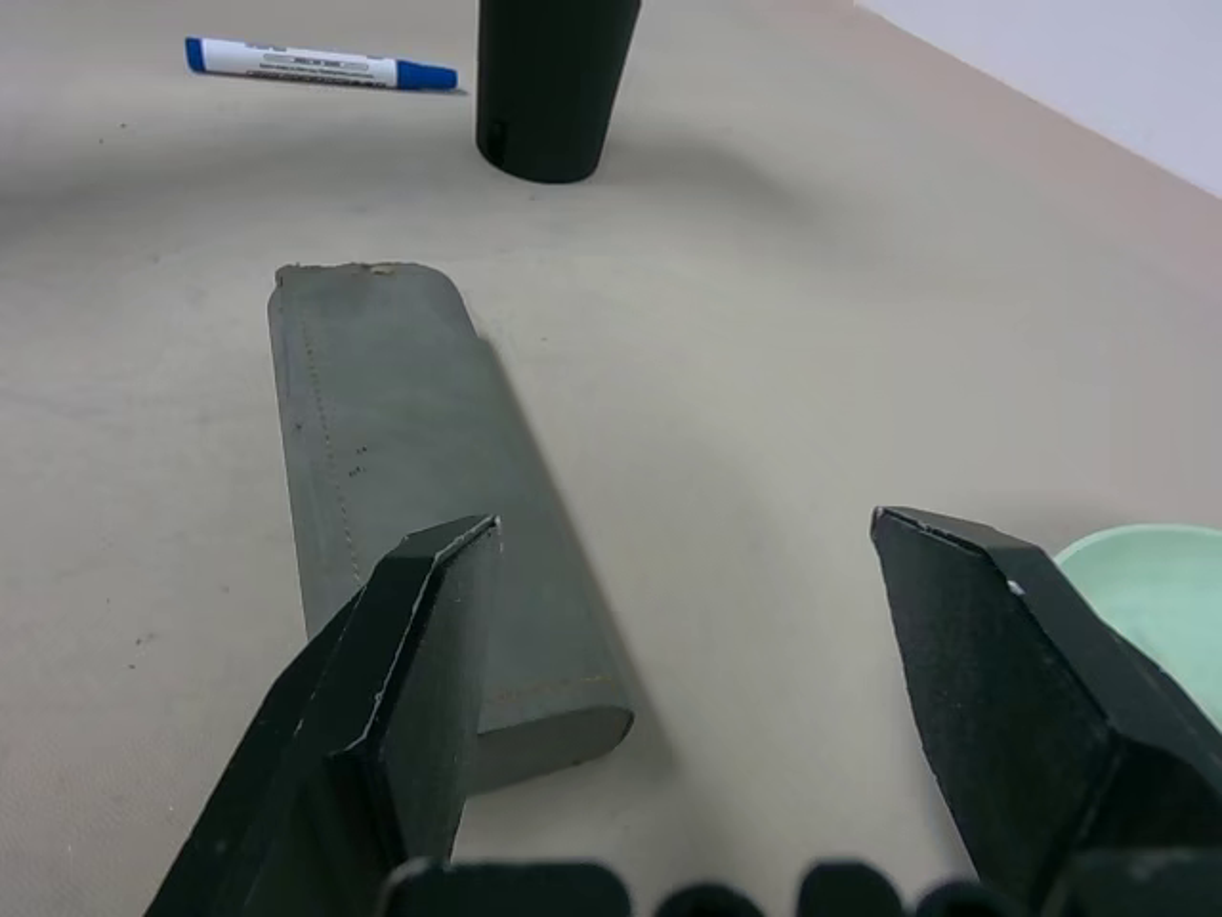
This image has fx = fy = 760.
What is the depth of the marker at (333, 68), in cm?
34.0
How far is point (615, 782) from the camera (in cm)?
15.9
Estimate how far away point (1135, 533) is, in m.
0.211
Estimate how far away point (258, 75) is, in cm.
34.9
